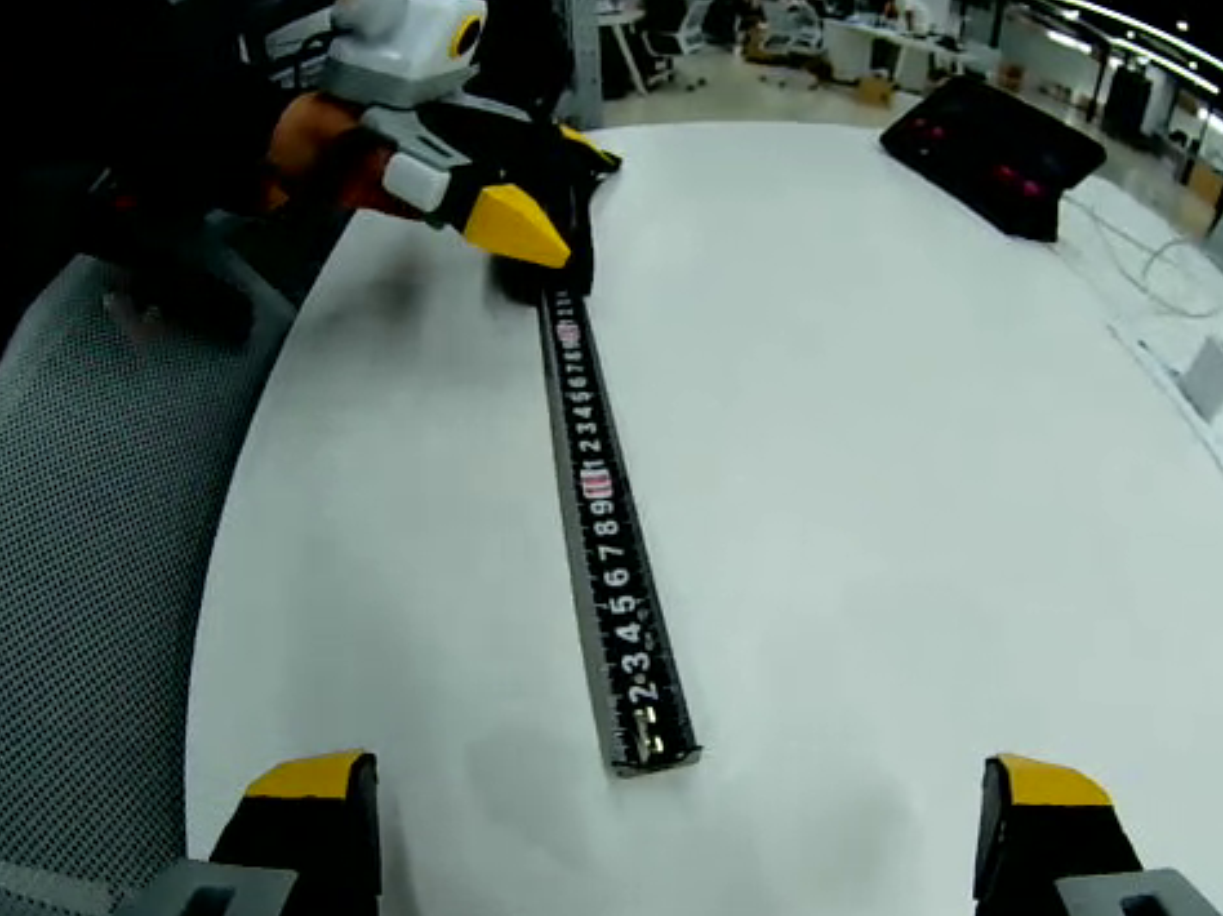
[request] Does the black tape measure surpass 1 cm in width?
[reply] yep
